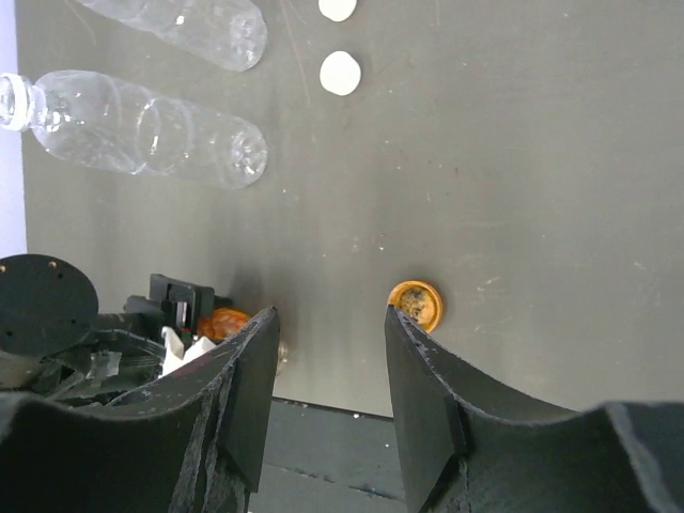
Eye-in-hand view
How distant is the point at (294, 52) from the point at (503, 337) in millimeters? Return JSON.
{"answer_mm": 296}
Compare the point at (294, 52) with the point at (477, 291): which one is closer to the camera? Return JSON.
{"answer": "point at (477, 291)"}
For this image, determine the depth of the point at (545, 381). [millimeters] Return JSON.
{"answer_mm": 270}
